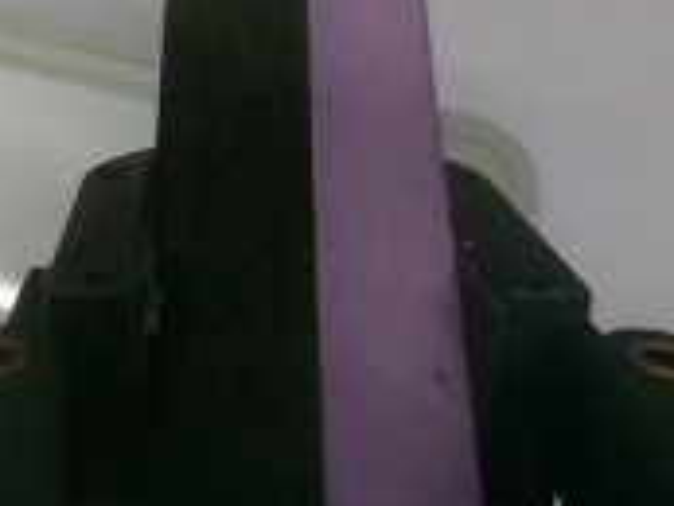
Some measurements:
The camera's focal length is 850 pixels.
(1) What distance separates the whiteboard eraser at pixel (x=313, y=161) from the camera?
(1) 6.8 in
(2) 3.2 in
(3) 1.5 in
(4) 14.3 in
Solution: (2)
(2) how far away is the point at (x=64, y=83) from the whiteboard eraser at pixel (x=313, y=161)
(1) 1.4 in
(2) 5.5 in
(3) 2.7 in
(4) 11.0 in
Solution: (2)
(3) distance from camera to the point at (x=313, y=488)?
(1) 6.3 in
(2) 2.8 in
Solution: (2)
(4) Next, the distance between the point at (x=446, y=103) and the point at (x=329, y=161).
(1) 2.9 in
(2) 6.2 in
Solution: (2)
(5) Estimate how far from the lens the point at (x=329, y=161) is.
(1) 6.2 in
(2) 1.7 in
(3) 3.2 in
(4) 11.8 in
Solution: (3)
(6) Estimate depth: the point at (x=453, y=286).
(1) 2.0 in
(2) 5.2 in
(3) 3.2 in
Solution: (3)
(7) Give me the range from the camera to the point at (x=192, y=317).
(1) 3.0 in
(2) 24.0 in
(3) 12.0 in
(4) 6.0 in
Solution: (1)
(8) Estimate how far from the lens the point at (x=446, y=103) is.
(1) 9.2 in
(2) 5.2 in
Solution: (1)
